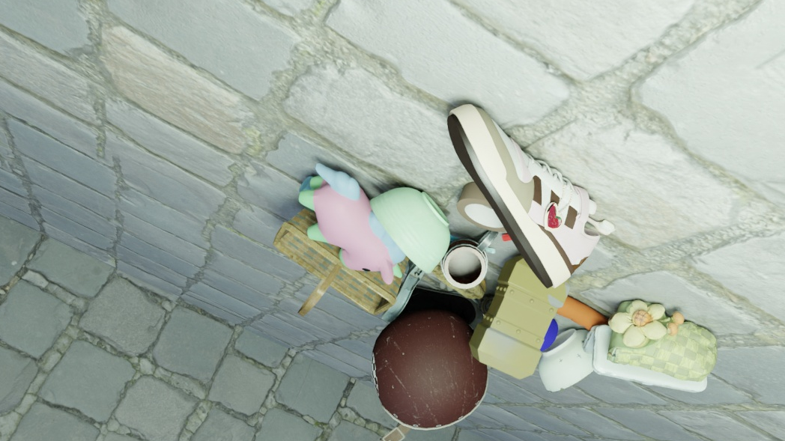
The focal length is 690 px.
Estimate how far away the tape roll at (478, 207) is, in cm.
103.1
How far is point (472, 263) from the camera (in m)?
1.095
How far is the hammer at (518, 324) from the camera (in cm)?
127.4
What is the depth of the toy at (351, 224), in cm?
115.1
